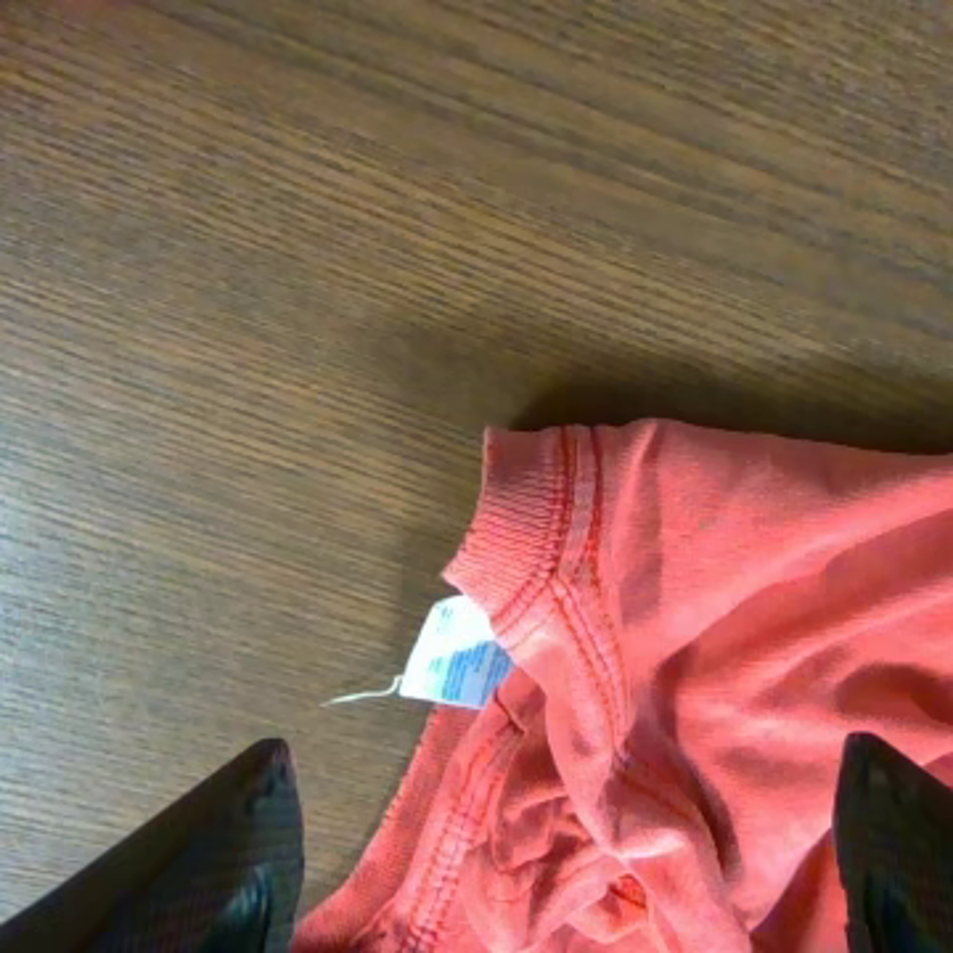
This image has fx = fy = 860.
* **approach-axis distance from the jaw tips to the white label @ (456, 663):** 3.5 in
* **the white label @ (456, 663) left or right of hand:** Left
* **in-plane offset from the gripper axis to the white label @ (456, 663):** Left by 1.0 in, then down by 2.1 in
